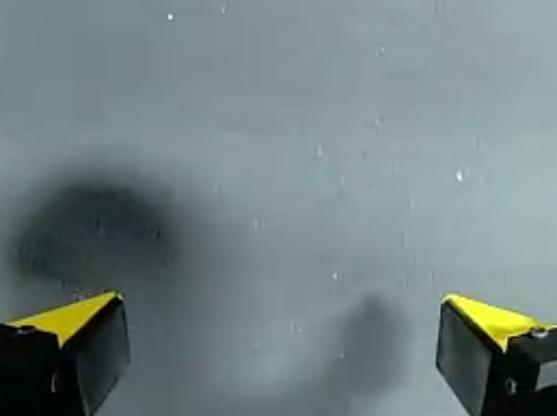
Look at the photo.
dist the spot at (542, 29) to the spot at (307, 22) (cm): 9
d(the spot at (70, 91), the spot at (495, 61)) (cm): 15
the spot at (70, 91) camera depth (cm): 14
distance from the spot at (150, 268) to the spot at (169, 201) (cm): 2
